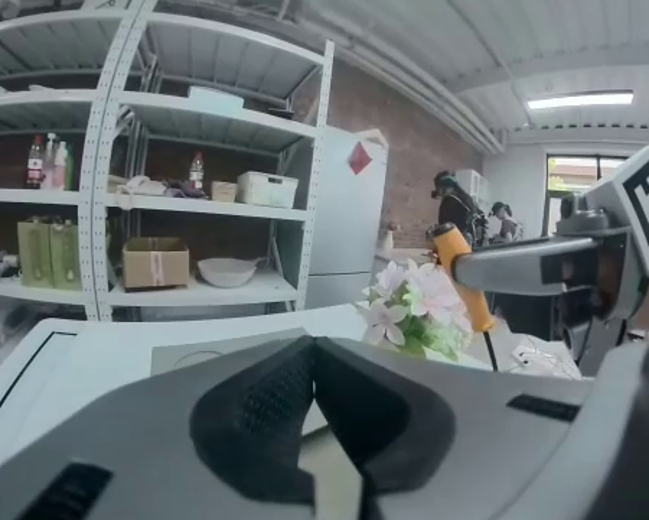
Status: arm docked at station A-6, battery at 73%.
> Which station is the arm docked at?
Station A-6.
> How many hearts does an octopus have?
Three.
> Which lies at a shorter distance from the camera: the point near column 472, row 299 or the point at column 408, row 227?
The point near column 472, row 299
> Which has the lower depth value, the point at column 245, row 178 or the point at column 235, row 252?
The point at column 245, row 178
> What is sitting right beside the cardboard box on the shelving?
A white bowl or basin is next to the cardboard box.
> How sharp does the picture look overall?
Rather soft and slightly blurry.
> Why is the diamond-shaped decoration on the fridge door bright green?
It's actually red.
